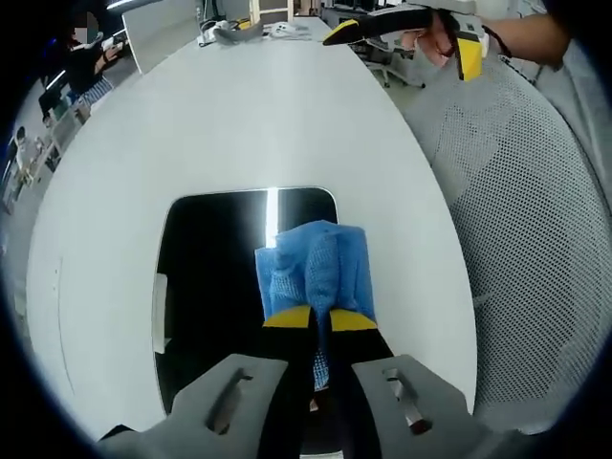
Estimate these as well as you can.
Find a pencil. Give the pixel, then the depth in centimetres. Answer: I can't answer that: there isn't a pencil in the photo.
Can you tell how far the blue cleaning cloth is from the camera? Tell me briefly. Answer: Looks like 11.4 centimetres.
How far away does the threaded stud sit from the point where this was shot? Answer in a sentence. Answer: I don't see the threaded stud anywhere in the frame.
